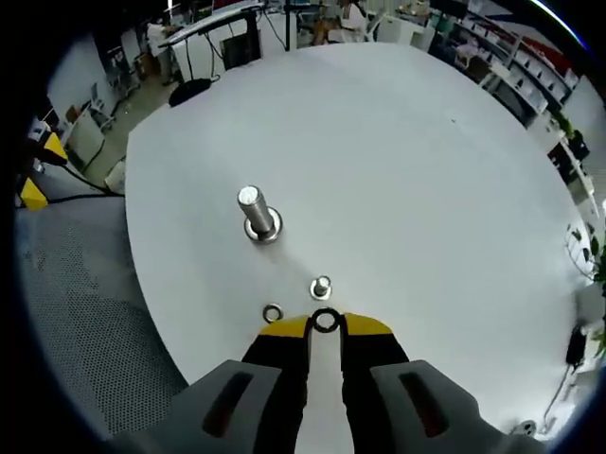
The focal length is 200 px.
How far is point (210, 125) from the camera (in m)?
0.266
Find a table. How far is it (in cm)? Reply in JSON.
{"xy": [407, 161], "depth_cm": 24.3}
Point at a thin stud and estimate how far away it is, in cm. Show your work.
Location: (321, 286)
Endpoints: (320, 276), (320, 300)
Apparent size = 300 - 276 = 24 px
True size ≈ 2.2 cm
Distance from the camera = focal length · true size / apparent size = 200 · 2.2 / 24 = 18.3 cm
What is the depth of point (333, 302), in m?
0.172
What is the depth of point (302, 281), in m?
0.178
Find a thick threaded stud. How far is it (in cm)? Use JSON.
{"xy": [255, 212], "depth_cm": 14.5}
